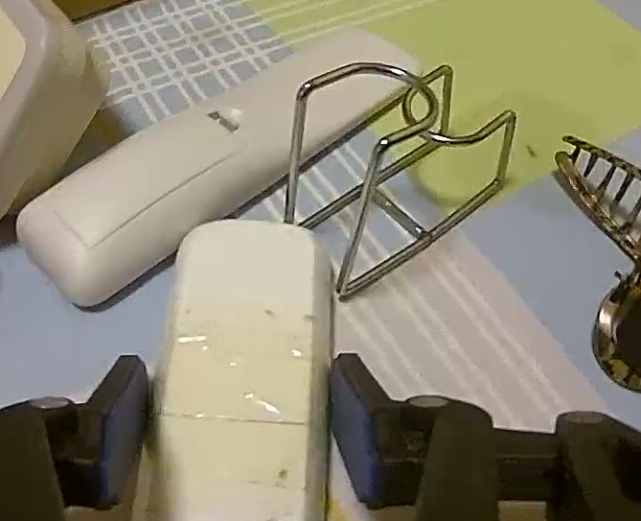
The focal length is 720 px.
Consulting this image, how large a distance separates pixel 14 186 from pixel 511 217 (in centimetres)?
14.4

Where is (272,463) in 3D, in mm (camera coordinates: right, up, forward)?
(-9, -40, 135)

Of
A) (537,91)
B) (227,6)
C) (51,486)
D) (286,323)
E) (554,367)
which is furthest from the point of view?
(227,6)

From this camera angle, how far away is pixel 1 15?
173mm

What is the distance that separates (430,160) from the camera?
22.5 cm

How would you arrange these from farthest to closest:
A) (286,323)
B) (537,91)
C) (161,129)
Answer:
1. (537,91)
2. (161,129)
3. (286,323)

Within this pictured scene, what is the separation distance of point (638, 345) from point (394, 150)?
3.94 inches

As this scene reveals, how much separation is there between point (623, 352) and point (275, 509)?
99mm

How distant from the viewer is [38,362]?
0.17m

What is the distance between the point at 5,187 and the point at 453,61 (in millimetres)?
166

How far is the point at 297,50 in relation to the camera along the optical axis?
0.26 meters

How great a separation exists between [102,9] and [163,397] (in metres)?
0.18

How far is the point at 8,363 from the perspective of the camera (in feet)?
0.56

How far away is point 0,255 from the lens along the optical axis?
0.19m

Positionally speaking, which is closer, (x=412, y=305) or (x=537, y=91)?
(x=412, y=305)

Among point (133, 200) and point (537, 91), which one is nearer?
point (133, 200)

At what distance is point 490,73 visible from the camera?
25.6cm

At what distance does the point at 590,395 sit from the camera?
17.7 centimetres

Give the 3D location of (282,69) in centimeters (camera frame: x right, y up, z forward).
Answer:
(-1.2, 6.3, 23.2)

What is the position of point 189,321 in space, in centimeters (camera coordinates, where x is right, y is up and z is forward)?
(-2.9, -1.4, 15.6)

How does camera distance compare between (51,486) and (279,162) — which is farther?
(279,162)

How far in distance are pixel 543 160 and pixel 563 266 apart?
44mm

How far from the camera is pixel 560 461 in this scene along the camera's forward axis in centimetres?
9.3
